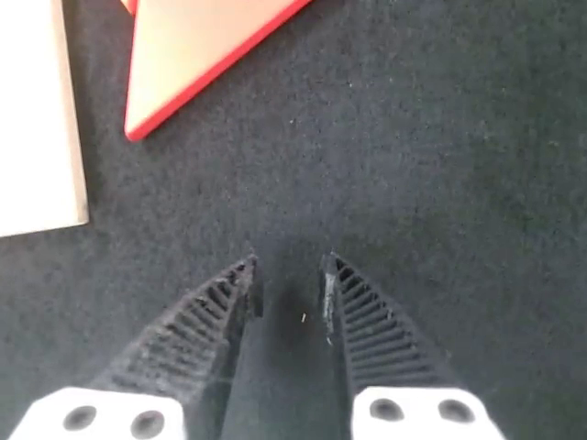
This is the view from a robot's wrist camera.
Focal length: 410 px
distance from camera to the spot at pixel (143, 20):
5.3 inches
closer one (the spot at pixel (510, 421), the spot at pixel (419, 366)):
the spot at pixel (419, 366)
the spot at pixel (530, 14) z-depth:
5.6 inches
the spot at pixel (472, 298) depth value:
5.4 inches
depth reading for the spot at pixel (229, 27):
5.4 inches
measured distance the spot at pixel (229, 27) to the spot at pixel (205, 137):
1.5 inches
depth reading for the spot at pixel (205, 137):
5.3 inches
